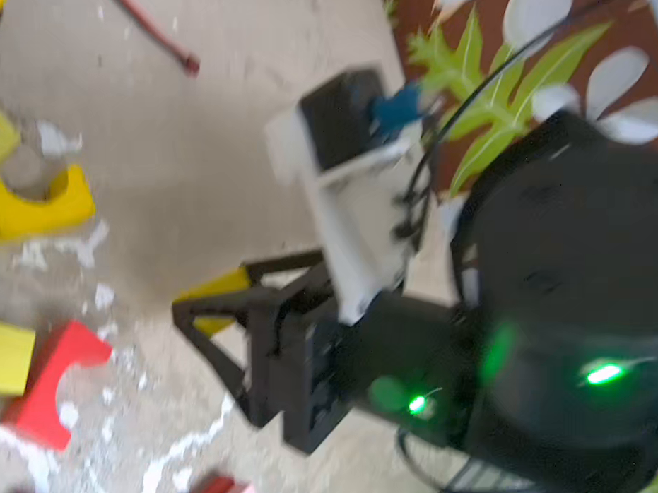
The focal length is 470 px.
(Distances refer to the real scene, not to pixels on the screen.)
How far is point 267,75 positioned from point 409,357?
359 mm

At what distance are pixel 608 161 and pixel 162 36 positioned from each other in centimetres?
33.4

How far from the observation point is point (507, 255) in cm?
13.5

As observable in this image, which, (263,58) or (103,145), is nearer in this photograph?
(103,145)

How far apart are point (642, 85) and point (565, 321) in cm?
65.3

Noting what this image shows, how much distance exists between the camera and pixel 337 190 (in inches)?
8.30

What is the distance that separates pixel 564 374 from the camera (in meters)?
0.12

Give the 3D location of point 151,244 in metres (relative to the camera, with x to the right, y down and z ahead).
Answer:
(-0.127, -0.002, 0.323)

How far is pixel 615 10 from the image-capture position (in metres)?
0.68

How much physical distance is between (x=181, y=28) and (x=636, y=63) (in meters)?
0.54

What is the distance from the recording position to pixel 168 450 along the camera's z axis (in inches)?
11.44

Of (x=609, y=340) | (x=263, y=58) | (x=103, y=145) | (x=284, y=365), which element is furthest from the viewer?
(x=263, y=58)

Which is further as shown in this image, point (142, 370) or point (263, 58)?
point (263, 58)

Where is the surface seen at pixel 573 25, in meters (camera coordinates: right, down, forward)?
(0.285, -0.246, 0.707)

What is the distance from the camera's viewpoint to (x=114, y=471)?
257 mm

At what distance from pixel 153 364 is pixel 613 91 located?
637mm

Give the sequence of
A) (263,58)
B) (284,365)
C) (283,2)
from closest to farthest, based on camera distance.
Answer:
(284,365), (263,58), (283,2)

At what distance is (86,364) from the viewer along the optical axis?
239 millimetres

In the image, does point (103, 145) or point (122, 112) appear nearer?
point (103, 145)

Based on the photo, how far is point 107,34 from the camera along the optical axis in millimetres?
341

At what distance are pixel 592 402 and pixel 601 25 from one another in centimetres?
67.6

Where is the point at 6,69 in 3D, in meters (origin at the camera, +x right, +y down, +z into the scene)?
(-0.197, -0.103, 0.270)

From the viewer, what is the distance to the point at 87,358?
23.3 cm
